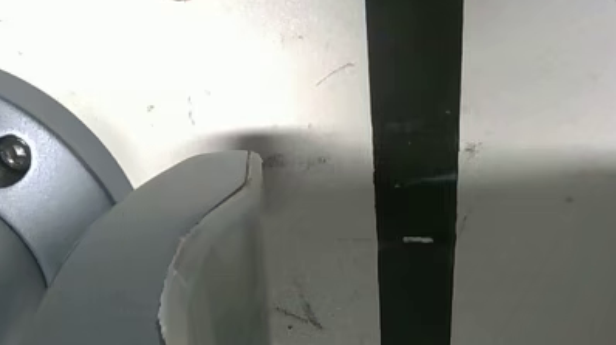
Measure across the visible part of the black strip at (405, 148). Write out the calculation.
Actual span ≈ 1.9 cm
Endpoints: (374, 148), (458, 150)
Span in the image = √((458 - 374)² + (150 - 148)²) = 84 px
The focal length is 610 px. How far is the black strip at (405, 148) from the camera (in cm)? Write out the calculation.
Depth = focal length × actual span / span in the image = 610 × 1.9 / 84 = 13.8 cm
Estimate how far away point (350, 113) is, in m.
0.14
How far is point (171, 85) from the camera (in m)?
0.15
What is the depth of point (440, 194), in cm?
15.0
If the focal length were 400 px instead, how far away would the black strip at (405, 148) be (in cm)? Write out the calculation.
Depth = focal length × actual span / span in the image = 400 × 1.9 / 84 = 9.0 cm
